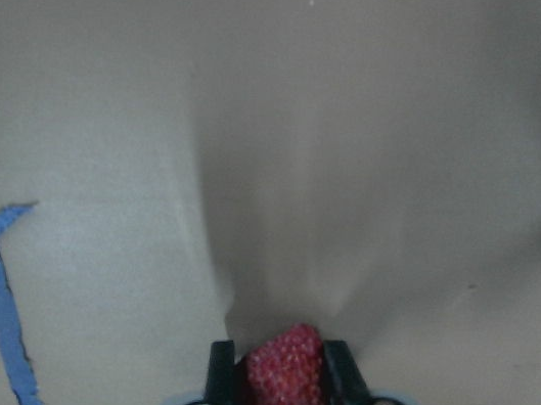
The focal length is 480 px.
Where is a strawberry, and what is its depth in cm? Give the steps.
Pixel: (283, 369)
Edges: (248, 383), (319, 378)
Apparent size = sqrt((319 - 248)^2 + (383 - 378)^2) = 71 px
Actual size ≈ 2.2 cm
Depth = focal length * actual size / apparent size = 480 * 2.2 / 71 = 14.9 cm
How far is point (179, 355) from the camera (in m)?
0.161
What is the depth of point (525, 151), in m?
0.131
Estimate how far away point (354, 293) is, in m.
0.150
